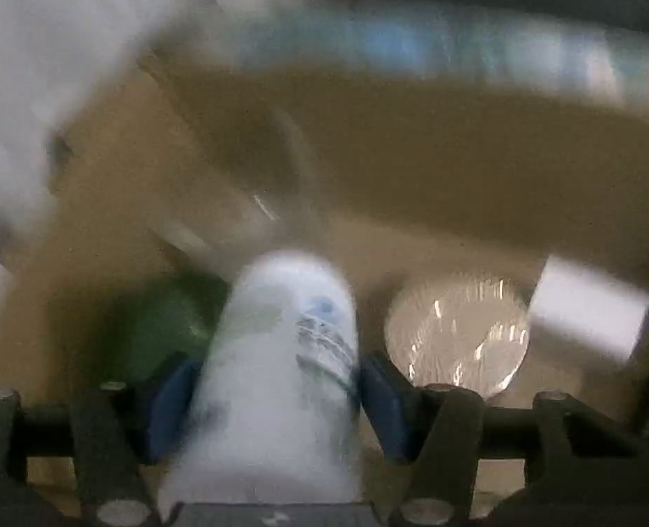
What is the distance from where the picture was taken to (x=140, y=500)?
0.060 meters

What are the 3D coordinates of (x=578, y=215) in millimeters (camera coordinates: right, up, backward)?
(110, 20, -202)

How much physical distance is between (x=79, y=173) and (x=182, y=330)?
9.2cm

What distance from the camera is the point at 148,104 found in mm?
244

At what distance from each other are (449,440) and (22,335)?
211mm

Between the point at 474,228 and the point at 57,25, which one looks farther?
the point at 57,25

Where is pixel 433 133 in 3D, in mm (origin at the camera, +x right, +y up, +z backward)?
(46, 54, -208)

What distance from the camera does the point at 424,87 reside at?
190 mm

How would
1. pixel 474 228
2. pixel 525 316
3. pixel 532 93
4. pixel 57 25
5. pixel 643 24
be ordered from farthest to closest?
pixel 57 25 → pixel 643 24 → pixel 474 228 → pixel 525 316 → pixel 532 93

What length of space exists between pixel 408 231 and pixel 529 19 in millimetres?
289

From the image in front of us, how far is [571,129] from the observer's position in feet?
0.565

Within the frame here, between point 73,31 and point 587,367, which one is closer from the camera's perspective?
point 587,367

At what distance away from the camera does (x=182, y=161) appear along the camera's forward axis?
27.5 centimetres

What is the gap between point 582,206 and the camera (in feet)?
0.649

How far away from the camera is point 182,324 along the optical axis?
0.240 metres

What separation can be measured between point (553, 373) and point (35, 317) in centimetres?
24.8

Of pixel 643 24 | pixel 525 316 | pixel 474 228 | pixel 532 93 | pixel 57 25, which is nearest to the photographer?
pixel 532 93

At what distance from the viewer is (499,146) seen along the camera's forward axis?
19.7 cm

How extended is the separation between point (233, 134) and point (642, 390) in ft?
0.777

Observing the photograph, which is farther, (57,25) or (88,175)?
(57,25)

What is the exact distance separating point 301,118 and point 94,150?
0.103 meters

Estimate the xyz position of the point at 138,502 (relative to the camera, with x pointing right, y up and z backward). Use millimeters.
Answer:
(-24, -32, -59)

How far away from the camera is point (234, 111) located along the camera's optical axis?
0.242 m
